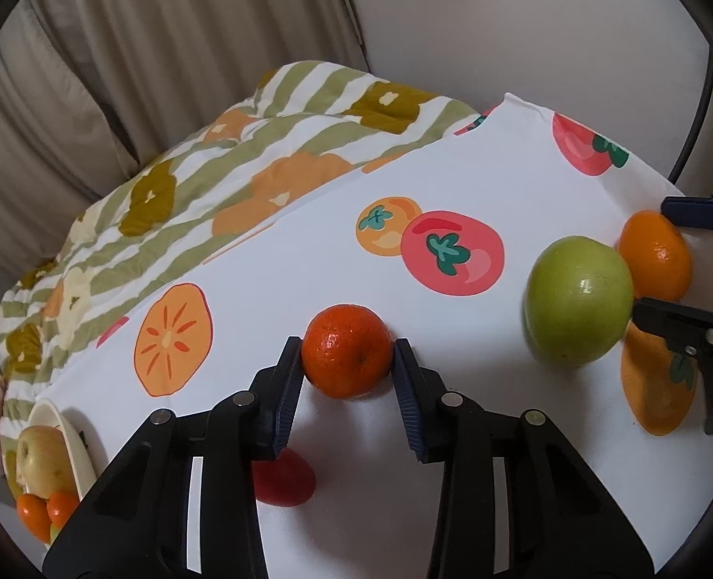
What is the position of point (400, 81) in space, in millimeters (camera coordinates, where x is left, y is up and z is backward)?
(-179, 814, -893)

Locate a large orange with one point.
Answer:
[657, 263]

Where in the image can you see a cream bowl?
[69,434]

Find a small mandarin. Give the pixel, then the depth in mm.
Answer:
(347,351), 102 mm

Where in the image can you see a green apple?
(578, 300)

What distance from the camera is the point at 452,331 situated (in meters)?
0.133

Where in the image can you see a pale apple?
[41,457]

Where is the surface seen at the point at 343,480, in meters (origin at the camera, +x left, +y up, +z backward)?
(0.005, -0.086, -0.107)

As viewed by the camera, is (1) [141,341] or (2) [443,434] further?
(1) [141,341]

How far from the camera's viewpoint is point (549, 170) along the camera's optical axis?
16.9cm

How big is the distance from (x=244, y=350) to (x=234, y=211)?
432 mm

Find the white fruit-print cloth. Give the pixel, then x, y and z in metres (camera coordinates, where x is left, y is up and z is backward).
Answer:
(305, 249), at (0.033, 0.026, -0.179)

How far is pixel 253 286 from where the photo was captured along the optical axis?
6.81 inches

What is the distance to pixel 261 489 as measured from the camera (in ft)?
0.288

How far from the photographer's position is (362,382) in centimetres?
10.6

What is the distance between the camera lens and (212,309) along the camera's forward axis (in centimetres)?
17.1

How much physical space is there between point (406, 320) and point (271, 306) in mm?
78

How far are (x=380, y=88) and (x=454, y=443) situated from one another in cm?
78.2

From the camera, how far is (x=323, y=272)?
0.167m

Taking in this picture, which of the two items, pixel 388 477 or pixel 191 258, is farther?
pixel 191 258

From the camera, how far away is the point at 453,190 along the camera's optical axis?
0.180 meters

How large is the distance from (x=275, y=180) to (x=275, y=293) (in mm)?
424

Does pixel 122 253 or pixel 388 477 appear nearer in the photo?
pixel 388 477
